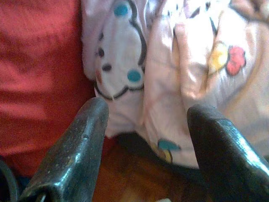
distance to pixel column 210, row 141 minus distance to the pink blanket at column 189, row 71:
-8.8 inches
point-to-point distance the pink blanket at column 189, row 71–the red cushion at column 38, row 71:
10.6 inches
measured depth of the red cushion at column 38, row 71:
11.9 inches
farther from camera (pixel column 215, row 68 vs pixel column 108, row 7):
Pixel column 108, row 7
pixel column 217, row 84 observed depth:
11.0 inches
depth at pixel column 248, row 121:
11.3 inches
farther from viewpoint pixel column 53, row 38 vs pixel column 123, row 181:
Pixel column 123, row 181
